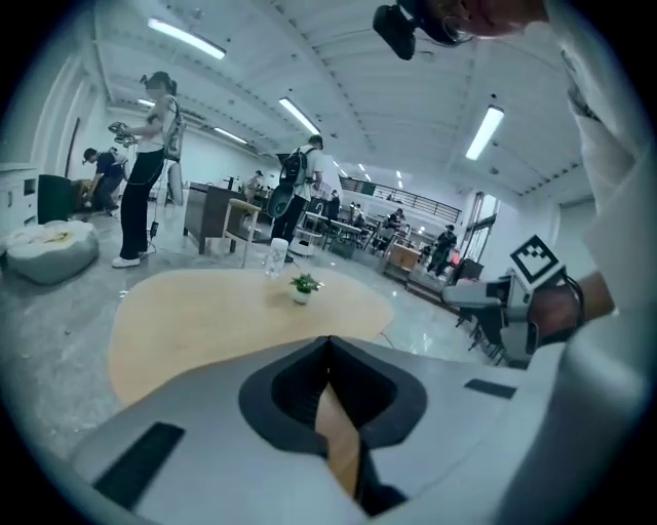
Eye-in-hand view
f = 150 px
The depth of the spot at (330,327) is 0.43 m.
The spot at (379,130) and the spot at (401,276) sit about 3.17 m from each other.
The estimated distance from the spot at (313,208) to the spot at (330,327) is 4.25 m.
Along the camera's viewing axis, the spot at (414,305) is 2.21 m out.
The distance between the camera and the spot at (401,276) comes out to 3.27 m.
